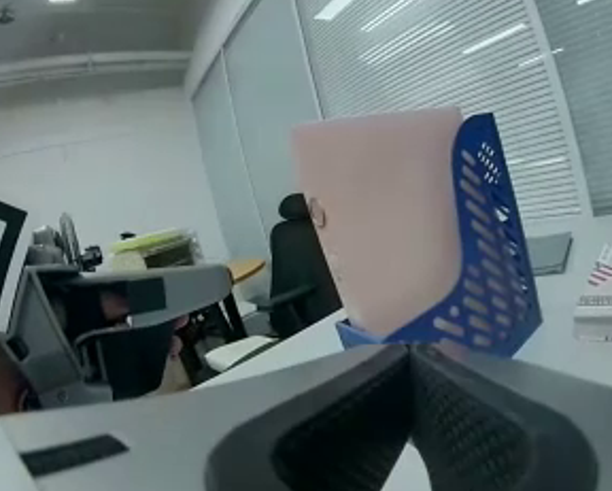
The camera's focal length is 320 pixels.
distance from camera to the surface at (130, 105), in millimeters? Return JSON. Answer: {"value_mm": 3223}
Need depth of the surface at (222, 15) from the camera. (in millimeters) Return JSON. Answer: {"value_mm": 2193}
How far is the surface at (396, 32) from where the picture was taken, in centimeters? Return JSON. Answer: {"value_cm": 101.2}
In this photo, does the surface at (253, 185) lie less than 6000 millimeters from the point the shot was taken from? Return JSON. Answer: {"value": true}
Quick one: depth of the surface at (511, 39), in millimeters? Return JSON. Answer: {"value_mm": 675}
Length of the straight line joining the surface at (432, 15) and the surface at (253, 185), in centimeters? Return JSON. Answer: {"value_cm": 184.2}
